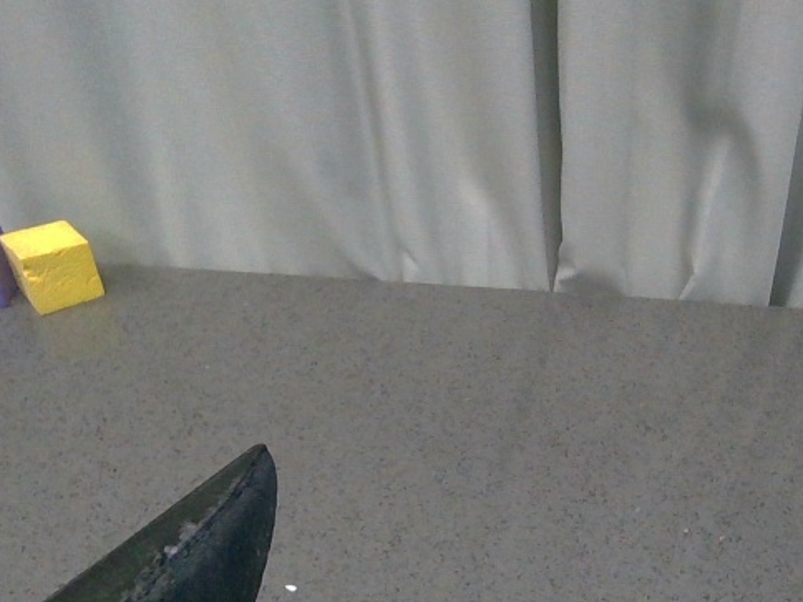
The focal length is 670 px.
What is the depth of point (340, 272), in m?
0.71
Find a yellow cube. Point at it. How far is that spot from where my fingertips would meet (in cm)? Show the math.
Where the fingertips would meet: pixel (554, 469), depth ≈ 10.2 cm
Yellow cube: pixel (50, 257), depth ≈ 60.3 cm
Forward = object depth − fingertip depth = 60.3 − 10.2 = 50.1 cm
Right of the fingertips ≈ -41.1 cm
Down from the fingertips ≈ -10.3 cm
Straight-line distance = √(forward² + right² + down²) = √(50.1² + (-41.1)² + (-10.3)²) = 65.6 cm
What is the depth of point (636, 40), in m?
0.57
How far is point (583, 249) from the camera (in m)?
0.67
